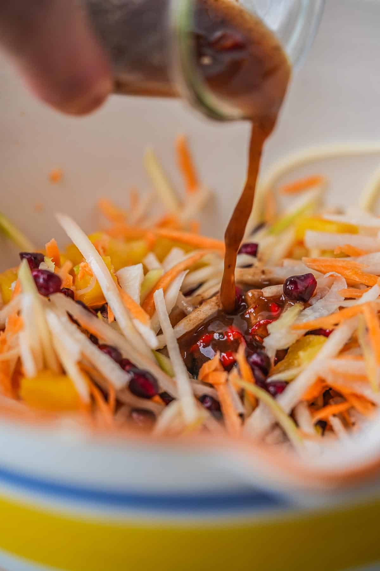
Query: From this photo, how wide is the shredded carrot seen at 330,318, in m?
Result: 0.003 m
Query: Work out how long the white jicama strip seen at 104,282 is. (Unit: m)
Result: 0.047 m
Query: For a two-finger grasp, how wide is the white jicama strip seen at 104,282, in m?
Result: 0.004 m
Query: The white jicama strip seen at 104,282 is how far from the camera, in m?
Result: 0.230 m
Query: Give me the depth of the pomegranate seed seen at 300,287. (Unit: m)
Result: 0.234 m
